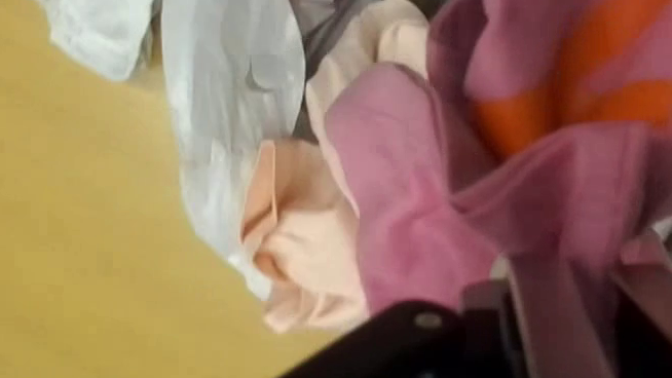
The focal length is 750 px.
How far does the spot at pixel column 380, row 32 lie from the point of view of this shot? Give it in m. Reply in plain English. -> Seen from the camera, the spot at pixel column 380, row 32 lies at a depth of 0.426 m.
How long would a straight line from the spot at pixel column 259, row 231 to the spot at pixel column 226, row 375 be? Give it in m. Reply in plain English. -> The segment joining the spot at pixel column 259, row 231 and the spot at pixel column 226, row 375 has a length of 0.267 m.
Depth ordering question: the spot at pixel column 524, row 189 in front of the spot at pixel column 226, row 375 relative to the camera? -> Yes
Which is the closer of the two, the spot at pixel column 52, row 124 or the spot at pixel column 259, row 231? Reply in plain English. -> Of the spot at pixel column 52, row 124 and the spot at pixel column 259, row 231, nearest the camera position is the spot at pixel column 259, row 231.
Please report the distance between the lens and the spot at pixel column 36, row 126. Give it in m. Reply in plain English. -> The range from the camera to the spot at pixel column 36, row 126 is 0.667 m.
